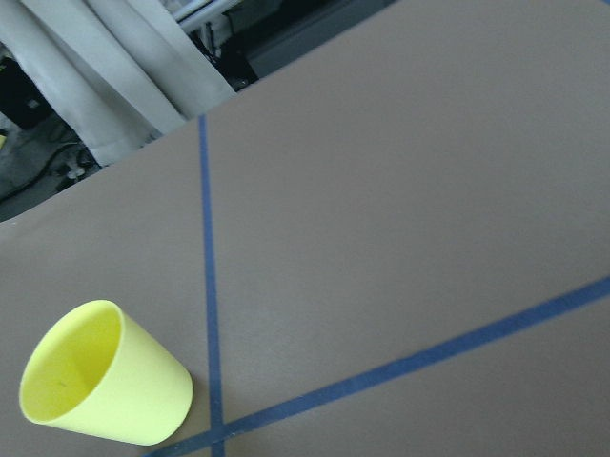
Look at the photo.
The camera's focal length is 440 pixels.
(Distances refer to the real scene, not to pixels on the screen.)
how far the spot at pixel 514,119 from the spot at pixel 381,188
No need to be exact.

It's about 11 centimetres.

nearer the camera? the spot at pixel 362,362 or the spot at pixel 284,264

That's the spot at pixel 362,362.

Who is nearer to the camera, the spot at pixel 189,17 or the spot at pixel 381,188?

The spot at pixel 381,188 is closest.

What is the distance between the camera and the spot at pixel 128,409? No need to be exact.

Looks like 26 centimetres.

Could you tell me how far apart the spot at pixel 362,362 and the spot at pixel 284,264 really are? No need to be exact.

Looks like 11 centimetres.

Estimate the camera's range to the spot at pixel 455,248. No need to be exact.

I'd say 29 centimetres.

